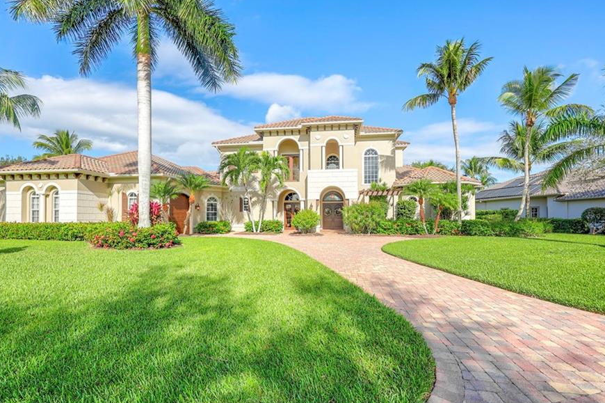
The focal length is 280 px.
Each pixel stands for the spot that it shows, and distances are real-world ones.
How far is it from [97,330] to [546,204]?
112 feet

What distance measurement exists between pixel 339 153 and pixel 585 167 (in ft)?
54.3

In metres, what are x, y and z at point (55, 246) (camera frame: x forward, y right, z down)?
(11.62, -10.64, 1.97)

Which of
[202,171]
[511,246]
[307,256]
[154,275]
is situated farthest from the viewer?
[202,171]

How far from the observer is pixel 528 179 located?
63.4 ft

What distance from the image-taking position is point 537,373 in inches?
110

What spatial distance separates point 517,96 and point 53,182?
30718mm

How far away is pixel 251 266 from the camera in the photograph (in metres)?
7.40

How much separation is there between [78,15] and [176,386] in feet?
52.9

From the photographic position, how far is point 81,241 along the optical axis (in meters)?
13.9

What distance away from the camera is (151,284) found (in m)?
5.56

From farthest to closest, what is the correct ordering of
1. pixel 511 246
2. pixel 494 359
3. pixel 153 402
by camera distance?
pixel 511 246 > pixel 494 359 > pixel 153 402

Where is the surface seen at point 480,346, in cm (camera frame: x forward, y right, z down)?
(333, 212, 175)

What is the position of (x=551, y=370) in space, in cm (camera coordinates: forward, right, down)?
(284, 253, 172)

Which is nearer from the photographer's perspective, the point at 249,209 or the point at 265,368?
the point at 265,368

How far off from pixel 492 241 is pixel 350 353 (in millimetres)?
14152

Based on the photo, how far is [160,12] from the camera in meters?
12.5

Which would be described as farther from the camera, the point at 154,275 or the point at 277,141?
the point at 277,141

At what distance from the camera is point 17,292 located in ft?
15.8

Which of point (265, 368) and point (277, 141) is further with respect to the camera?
point (277, 141)

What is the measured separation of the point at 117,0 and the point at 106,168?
11.9 meters

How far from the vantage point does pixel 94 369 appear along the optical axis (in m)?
2.50

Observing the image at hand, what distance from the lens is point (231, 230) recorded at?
73.9 feet
